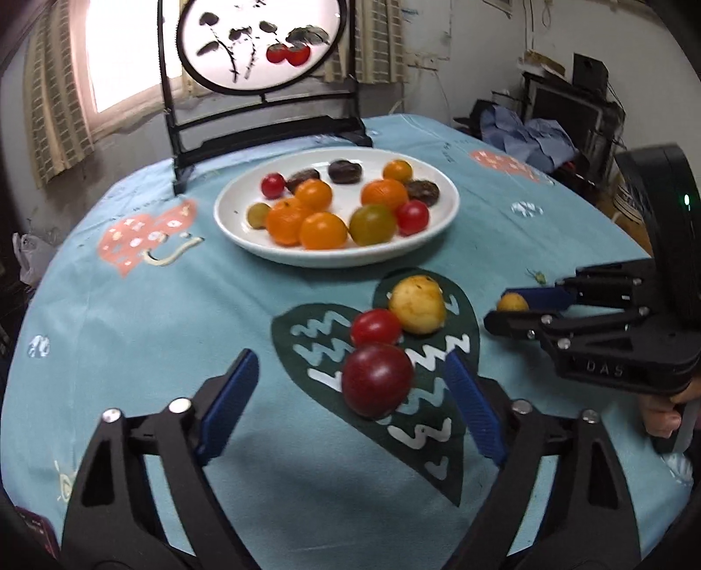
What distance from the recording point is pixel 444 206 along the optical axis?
25.9cm

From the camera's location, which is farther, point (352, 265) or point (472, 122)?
point (472, 122)

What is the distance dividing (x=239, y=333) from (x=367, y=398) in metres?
0.103

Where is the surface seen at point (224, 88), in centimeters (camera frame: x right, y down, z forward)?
(-22.2, -33.5, 35.0)

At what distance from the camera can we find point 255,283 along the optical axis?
20.9 cm

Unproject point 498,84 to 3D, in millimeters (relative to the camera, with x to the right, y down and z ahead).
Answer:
(842, -1098, 1057)

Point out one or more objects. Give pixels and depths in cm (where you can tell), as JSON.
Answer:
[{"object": "round painted screen", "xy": [259, 44]}, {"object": "larger spotted yellow fruit", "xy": [417, 304], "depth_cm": 15.9}, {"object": "dark red fruit", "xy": [377, 379], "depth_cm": 11.9}, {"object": "small red tomato", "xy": [376, 327], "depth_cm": 15.6}]

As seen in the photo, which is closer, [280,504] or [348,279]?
[280,504]

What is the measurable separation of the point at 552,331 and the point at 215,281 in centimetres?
24.3

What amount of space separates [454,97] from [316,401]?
1513 millimetres

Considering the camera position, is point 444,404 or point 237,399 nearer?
point 237,399

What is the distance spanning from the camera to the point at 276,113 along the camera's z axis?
91.6 cm

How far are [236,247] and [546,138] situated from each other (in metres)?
1.300

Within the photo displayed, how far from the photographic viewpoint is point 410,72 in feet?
3.146

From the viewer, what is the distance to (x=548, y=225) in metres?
0.264

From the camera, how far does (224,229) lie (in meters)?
0.207

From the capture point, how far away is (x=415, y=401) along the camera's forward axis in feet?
0.467

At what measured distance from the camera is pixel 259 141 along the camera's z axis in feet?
1.413
